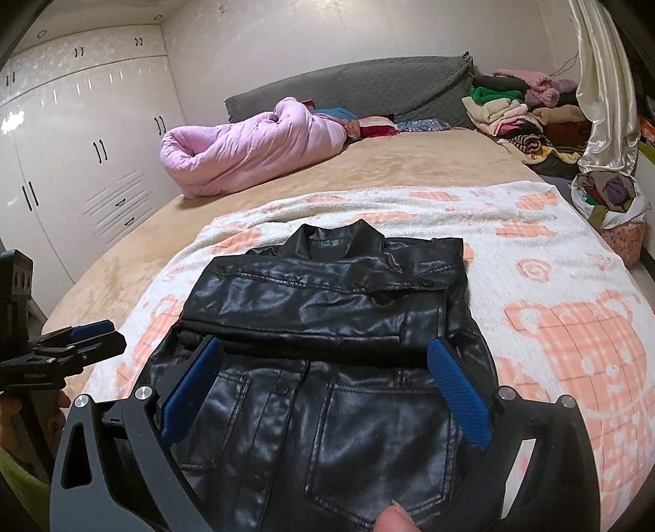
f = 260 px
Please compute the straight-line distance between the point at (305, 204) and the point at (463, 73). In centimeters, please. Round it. 180 cm
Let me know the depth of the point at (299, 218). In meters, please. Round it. 0.63 m
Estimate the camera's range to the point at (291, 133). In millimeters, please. 999 mm
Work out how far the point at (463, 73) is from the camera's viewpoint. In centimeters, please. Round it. 131 cm
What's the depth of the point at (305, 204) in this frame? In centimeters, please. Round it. 69 cm
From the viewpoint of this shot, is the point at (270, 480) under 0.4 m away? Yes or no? yes
